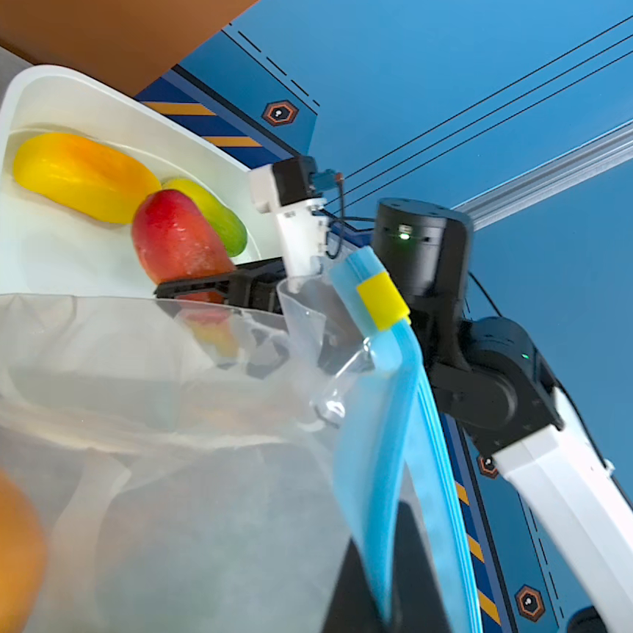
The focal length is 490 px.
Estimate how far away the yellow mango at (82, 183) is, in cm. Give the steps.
Actual size ≈ 5.6 cm
Edges: (72, 208), (99, 143)
Size in the image = √((99 − 72)² + (208 − 143)²) = 70 px
Distance from the camera = focal length × actual size ÷ size in the image = 490 × 5.6 ÷ 70 = 39.2 cm
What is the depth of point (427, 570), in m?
0.074
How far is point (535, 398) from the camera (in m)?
0.318
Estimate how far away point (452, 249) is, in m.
0.326
